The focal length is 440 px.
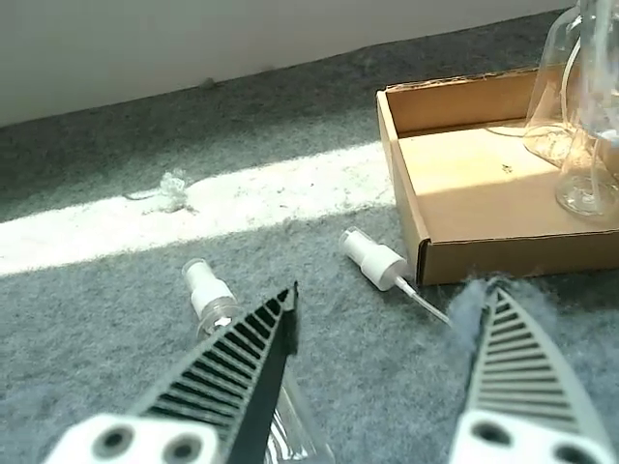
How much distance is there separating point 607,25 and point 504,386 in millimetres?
244

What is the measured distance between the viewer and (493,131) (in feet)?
1.115

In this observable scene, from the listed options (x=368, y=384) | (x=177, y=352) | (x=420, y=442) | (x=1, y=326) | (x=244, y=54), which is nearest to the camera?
(x=420, y=442)

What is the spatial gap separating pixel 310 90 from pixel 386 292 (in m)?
0.236

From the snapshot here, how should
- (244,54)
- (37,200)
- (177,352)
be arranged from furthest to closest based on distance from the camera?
(244,54), (37,200), (177,352)

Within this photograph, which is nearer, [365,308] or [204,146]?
[365,308]

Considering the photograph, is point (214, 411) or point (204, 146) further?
point (204, 146)

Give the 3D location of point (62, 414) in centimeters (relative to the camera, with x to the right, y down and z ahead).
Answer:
(-13.4, 9.9, 23.7)

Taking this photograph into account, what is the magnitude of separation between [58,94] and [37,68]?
0.029 meters

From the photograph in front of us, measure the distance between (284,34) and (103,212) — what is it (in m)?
0.241

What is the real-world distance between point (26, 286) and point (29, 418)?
98 millimetres

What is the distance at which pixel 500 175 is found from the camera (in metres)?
0.310

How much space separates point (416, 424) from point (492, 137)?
0.740 feet

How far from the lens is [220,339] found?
4.21 inches

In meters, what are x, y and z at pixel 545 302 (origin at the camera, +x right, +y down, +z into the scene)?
(0.131, 0.039, 0.244)

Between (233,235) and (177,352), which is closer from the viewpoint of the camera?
(177,352)

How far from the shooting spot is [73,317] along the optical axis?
278 mm

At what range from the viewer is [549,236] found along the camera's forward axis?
8.87 inches

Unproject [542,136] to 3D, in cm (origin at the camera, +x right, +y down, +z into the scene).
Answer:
(17.3, -7.0, 32.6)

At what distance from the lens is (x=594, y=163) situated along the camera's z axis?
300 millimetres

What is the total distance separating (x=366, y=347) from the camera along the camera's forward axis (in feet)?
0.785

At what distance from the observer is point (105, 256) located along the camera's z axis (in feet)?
1.013

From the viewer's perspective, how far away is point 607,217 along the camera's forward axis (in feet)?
0.897
